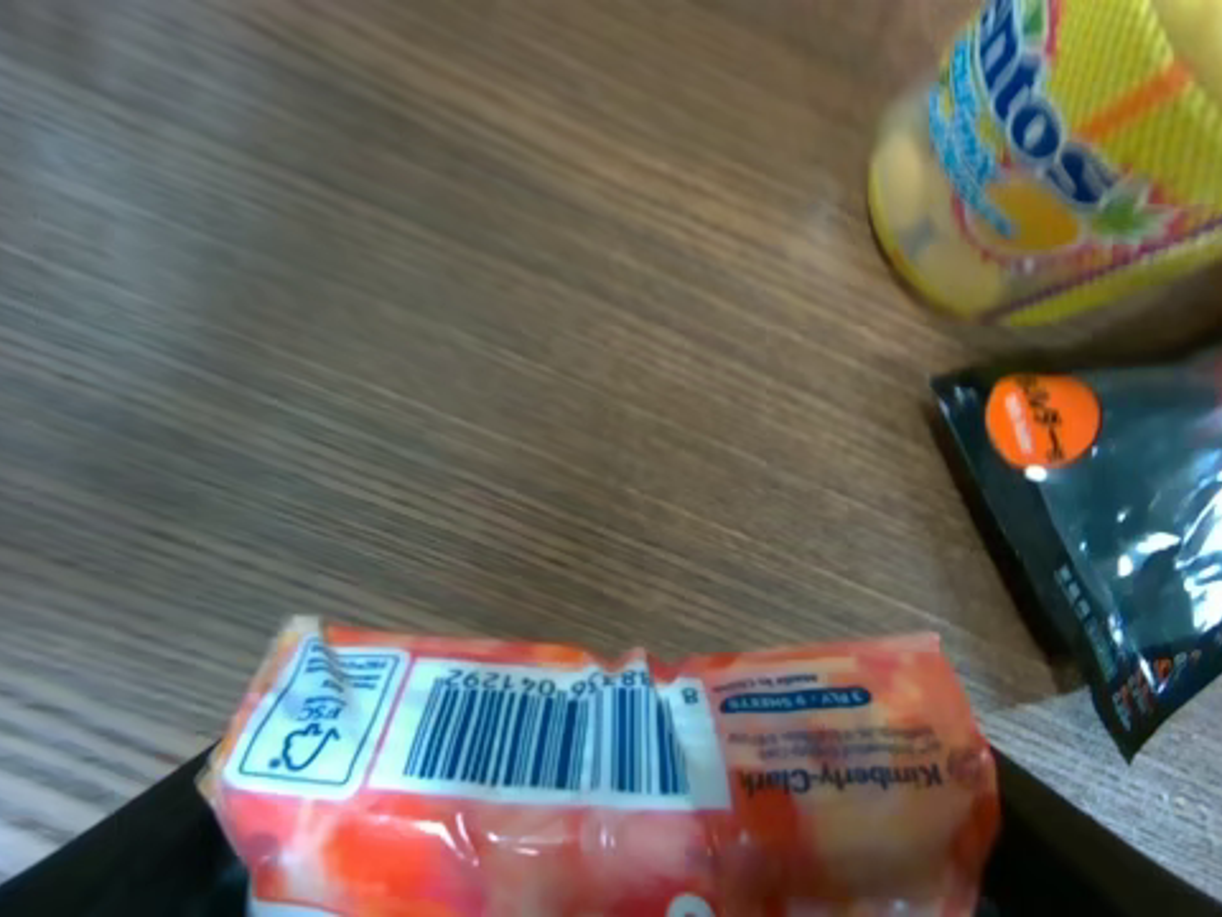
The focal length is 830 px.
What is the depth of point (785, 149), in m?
0.170
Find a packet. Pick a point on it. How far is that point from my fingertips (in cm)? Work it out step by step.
Where the fingertips would meet: pixel (596, 753), depth ≈ 9.5 cm
Packet: pixel (446, 778), depth ≈ 6.4 cm
Ahead = object depth − fingertip depth = 6.4 − 9.5 = -3.1 cm
Right of the fingertips ≈ -1.1 cm
Down from the fingertips ≈ -0.9 cm
Total distance = √(ahead² + right² + down²) = √((-3.1)² + (-1.1)² + (-0.9)²) = 3.4 cm
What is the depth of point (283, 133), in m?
0.153
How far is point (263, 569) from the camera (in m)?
0.145
